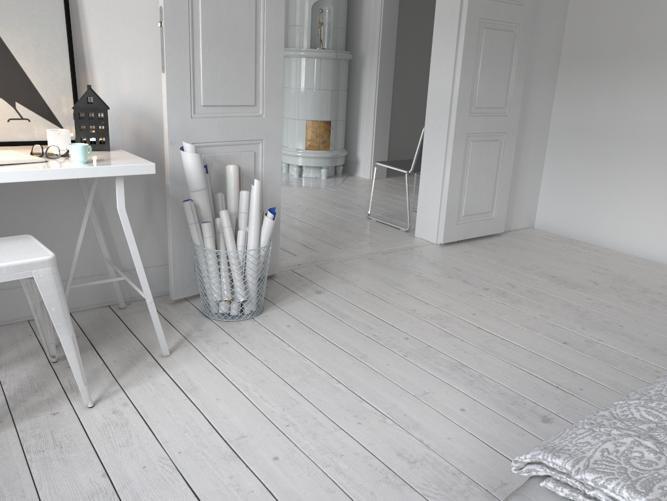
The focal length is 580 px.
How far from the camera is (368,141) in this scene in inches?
252

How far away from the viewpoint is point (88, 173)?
1920mm

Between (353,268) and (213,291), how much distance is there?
110cm

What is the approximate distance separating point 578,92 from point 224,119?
2.81m

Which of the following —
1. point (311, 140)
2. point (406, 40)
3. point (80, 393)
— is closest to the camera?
point (80, 393)

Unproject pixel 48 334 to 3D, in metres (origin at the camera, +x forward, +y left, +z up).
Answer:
(2.17, 1.07, -0.32)

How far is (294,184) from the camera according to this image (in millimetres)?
5939

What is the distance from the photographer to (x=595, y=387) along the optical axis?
2.24 metres

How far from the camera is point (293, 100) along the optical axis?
6129mm

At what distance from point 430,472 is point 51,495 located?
105 cm

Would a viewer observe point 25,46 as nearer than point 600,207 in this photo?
Yes

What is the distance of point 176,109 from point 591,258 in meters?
2.87

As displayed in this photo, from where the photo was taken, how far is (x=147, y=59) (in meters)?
2.59

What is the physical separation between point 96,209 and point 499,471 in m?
2.00

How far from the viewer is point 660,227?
3.91 metres

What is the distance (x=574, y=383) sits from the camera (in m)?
2.26

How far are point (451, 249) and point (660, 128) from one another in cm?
158

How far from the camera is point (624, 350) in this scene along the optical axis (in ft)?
8.36

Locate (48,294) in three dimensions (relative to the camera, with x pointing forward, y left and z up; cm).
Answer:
(180, 89, -14)

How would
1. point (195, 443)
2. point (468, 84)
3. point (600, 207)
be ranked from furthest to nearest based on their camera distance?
point (600, 207) > point (468, 84) > point (195, 443)

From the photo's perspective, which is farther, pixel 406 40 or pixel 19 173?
pixel 406 40

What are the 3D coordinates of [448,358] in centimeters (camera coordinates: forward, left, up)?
(240, -48, -46)

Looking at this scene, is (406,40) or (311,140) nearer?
(311,140)
